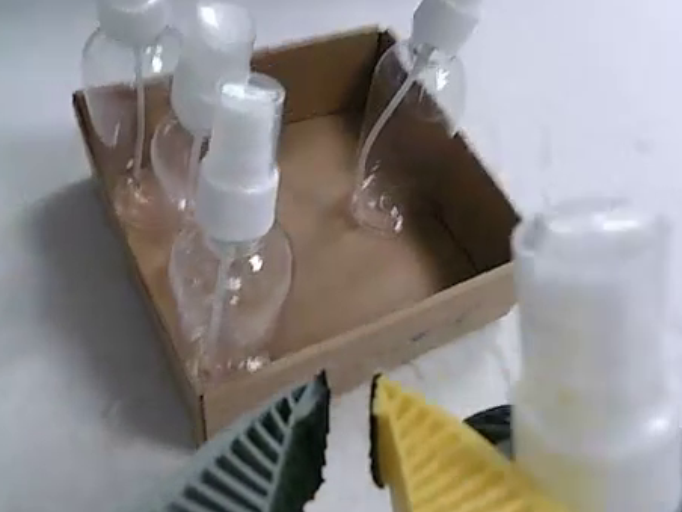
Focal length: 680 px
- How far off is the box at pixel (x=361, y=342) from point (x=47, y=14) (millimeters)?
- 280mm or so.
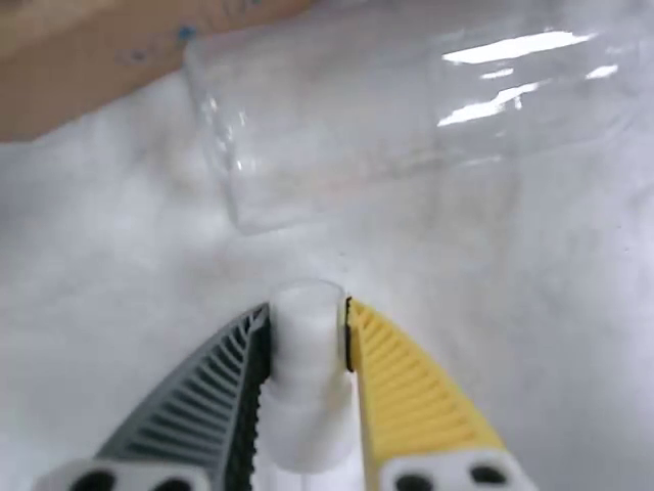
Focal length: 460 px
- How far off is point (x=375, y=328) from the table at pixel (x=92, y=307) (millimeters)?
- 87mm or so.
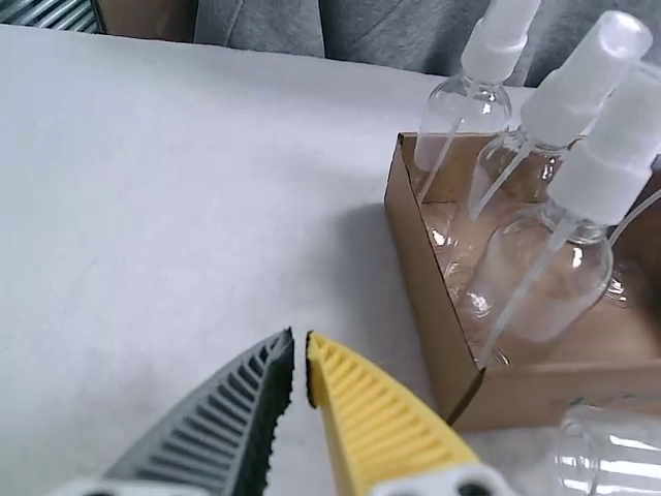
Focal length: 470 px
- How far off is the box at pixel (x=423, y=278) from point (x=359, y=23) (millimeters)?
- 294mm or so.
